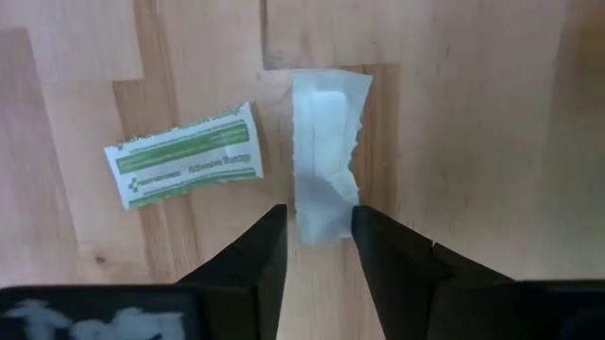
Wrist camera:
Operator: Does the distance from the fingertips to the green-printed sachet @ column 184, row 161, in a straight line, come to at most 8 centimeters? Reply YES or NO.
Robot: YES.
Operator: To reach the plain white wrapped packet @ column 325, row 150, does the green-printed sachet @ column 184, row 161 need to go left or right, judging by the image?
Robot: right
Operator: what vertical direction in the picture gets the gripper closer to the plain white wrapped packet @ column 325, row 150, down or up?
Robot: up
